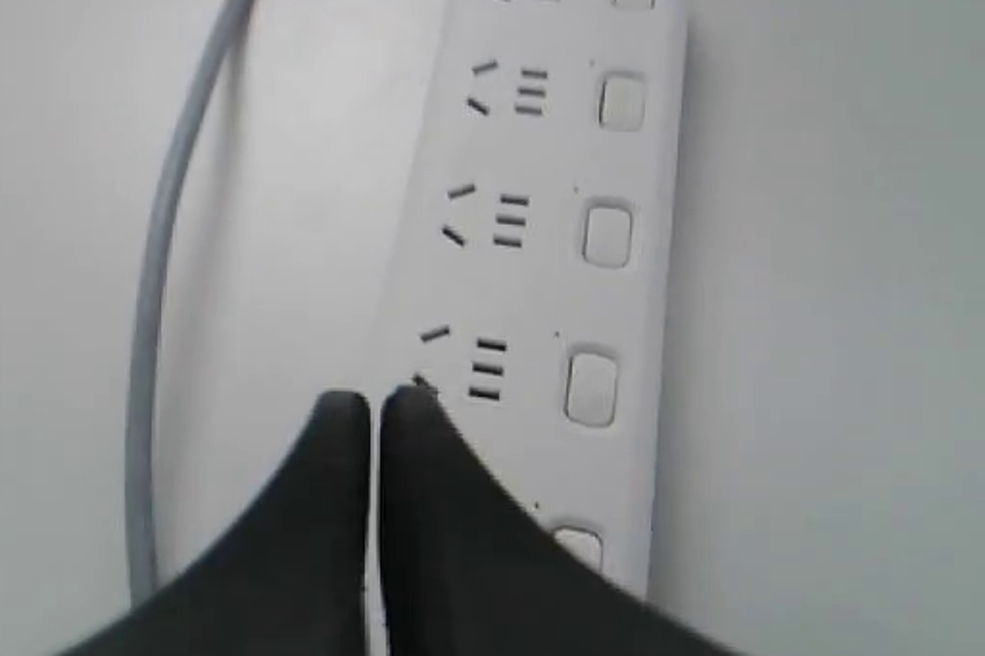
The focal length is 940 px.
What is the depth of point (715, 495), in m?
0.23
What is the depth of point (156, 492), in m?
0.25
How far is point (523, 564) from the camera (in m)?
0.07
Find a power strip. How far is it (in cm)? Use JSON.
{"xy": [521, 313], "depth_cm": 22.2}
